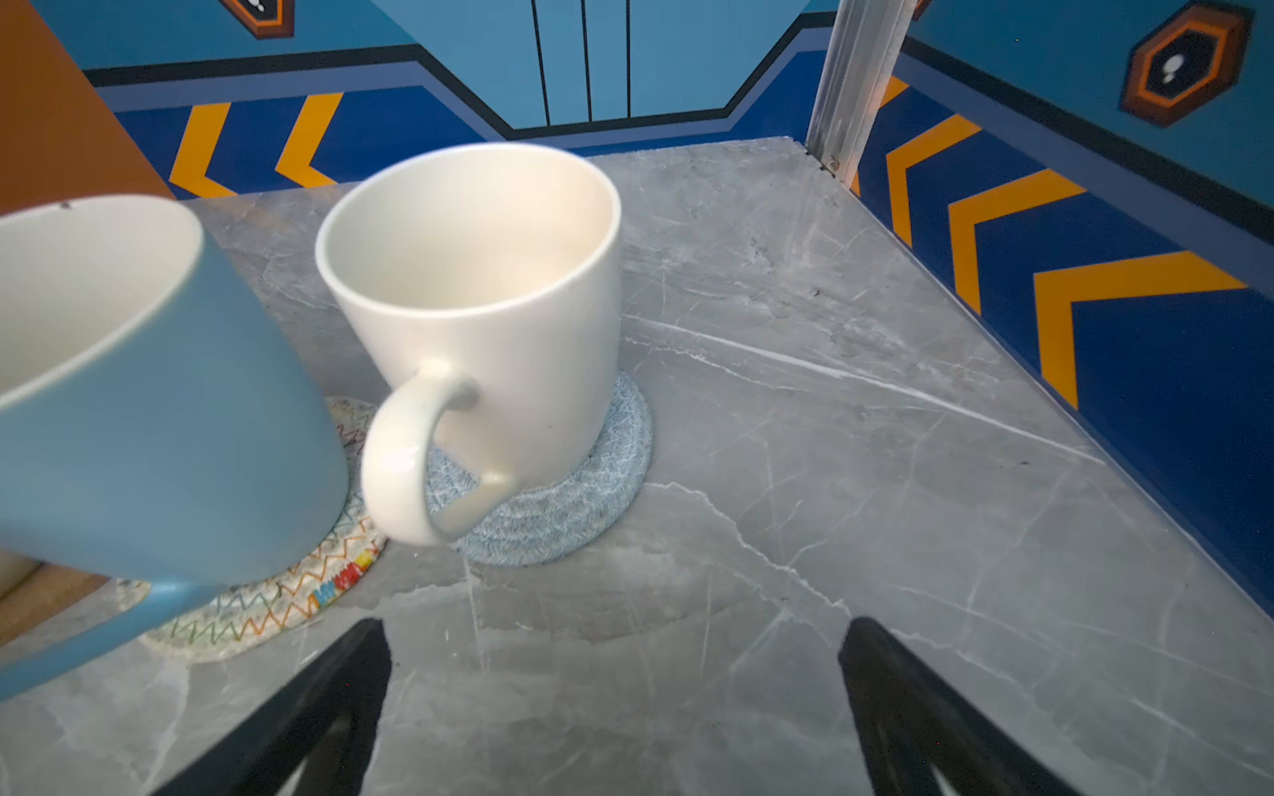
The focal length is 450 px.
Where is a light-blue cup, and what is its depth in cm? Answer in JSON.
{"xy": [174, 473], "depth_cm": 11.3}
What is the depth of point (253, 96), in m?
0.344
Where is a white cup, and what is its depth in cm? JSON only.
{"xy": [466, 253], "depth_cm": 16.5}
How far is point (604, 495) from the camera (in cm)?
18.3
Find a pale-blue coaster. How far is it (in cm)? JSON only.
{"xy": [551, 521], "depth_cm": 17.8}
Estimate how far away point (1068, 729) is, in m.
0.139
